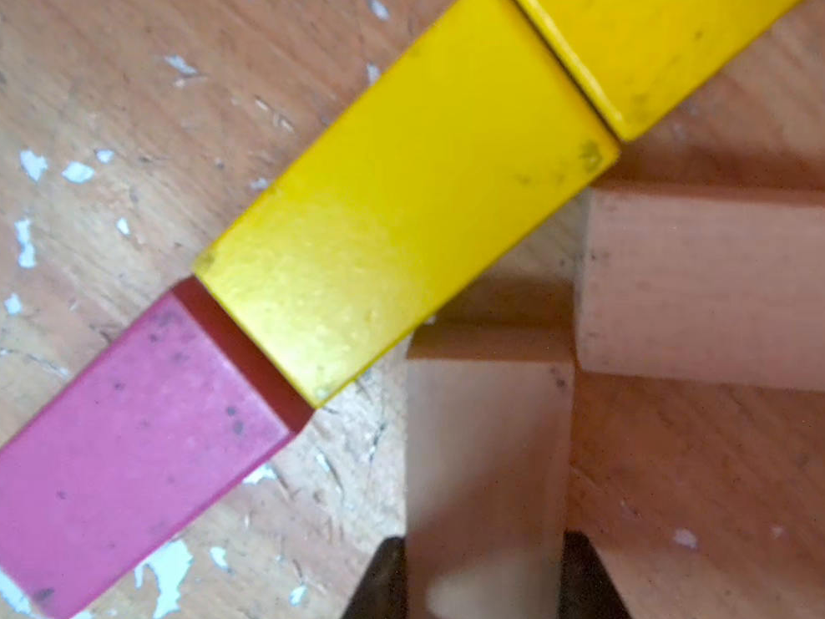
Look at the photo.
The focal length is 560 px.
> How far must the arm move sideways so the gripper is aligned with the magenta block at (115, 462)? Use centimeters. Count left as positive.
6.0
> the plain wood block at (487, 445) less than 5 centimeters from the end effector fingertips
Yes
